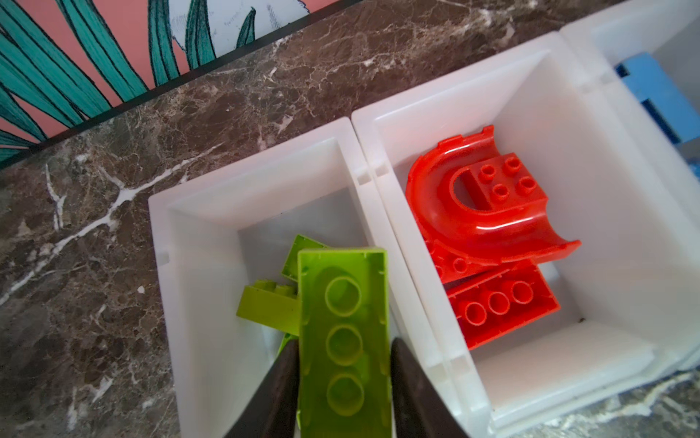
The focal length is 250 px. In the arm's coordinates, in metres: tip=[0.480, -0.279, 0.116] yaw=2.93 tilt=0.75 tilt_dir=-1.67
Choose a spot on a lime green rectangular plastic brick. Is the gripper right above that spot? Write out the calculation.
Lime green rectangular plastic brick: at (341, 288)
Where the gripper would land: (340, 353)
Offset right in the picture ~ 0.001 m
Offset up in the picture ~ 0.022 m
Picture right, in the arm's axes = (cos(yaw), sin(yaw)) = (cos(2.93), sin(2.93)) = (-0.978, 0.210)
Picture up, in the arm's axes = (-sin(yaw), cos(yaw)) = (-0.210, -0.978)
Move = offset right * picture right + offset up * picture up = 0.001 * (-0.978, 0.210) + 0.022 * (-0.210, -0.978) = (-0.006, -0.021) m
New position = tip + move = (0.480, -0.279) + (-0.006, -0.021) = (0.474, -0.300) m
Distance to move = sqrt((-0.006)**2 + (-0.021)**2) = 0.022 m
Lined up (within 0.02 m)? 0.022 >= 0.02, so no
